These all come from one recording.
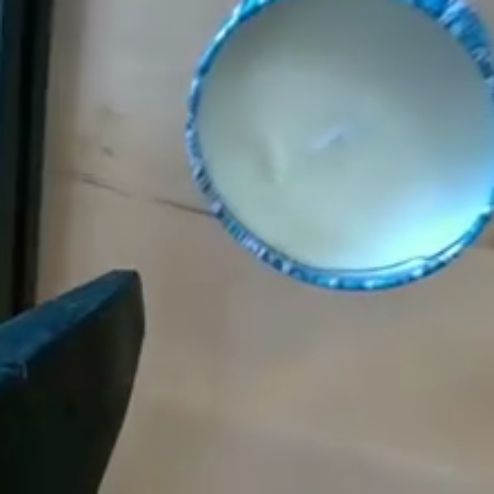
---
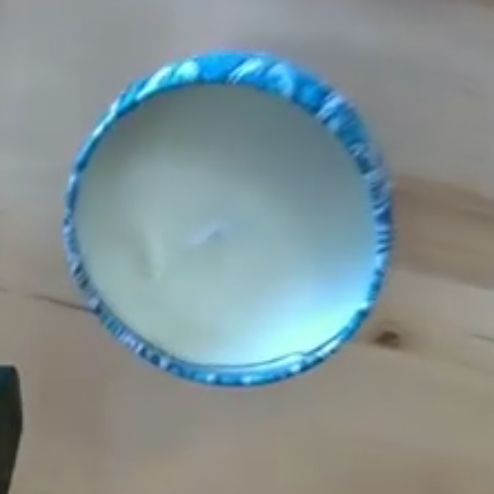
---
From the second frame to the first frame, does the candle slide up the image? yes
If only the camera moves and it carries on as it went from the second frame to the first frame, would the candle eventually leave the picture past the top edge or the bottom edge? the top edge
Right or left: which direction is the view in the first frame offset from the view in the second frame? left
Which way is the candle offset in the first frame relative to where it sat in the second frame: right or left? right
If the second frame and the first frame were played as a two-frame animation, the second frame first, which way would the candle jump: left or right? right
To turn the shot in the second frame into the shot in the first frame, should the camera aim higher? no
